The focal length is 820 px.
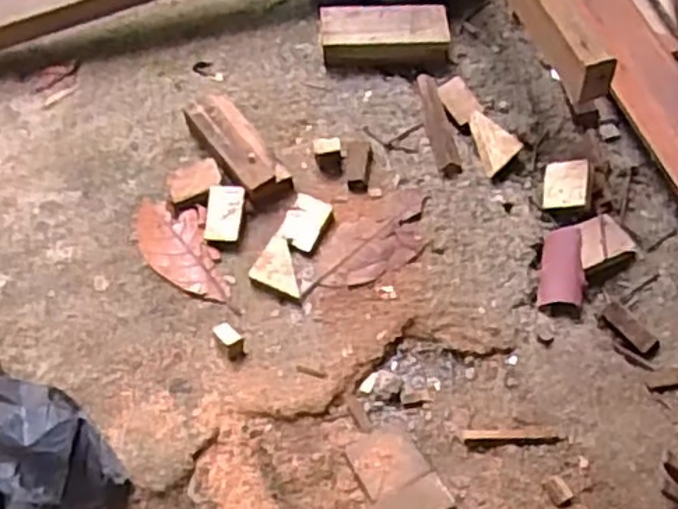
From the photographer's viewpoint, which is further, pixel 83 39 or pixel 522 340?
pixel 83 39

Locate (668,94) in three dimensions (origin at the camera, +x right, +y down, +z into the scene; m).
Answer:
(0.376, -0.182, 0.908)

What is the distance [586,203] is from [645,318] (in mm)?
141

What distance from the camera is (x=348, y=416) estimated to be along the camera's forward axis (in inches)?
31.88

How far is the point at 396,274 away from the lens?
862 mm

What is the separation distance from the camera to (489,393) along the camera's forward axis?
0.800 m

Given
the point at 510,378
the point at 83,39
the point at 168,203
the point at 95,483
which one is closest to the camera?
the point at 95,483

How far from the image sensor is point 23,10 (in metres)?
1.037

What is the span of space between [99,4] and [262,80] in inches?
9.66

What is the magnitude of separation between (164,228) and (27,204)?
0.163 metres

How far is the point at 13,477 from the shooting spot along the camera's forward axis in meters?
0.704

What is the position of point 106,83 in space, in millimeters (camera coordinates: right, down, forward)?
(-284, -210, 1022)

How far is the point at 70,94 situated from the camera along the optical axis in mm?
1015

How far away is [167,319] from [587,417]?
0.433 metres

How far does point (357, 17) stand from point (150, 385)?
0.496 m

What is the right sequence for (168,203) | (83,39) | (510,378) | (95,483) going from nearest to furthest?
(95,483) → (510,378) → (168,203) → (83,39)

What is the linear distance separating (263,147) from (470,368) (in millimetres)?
338

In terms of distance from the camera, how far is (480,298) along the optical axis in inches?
33.25

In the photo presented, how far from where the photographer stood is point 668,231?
88.1 cm

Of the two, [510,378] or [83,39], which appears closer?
[510,378]

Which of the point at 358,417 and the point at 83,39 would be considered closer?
the point at 358,417

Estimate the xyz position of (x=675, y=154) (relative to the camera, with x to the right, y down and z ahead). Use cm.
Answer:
(36.9, -11.0, 87.3)

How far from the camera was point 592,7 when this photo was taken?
982mm
